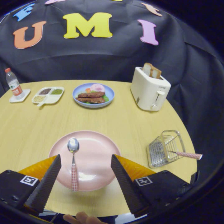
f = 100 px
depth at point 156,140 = 0.27 m.
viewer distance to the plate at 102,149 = 0.27 m.
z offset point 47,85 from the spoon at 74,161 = 0.30 m.
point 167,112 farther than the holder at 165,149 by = 0.28 m.
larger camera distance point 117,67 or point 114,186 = Point 117,67.
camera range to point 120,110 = 0.44 m.
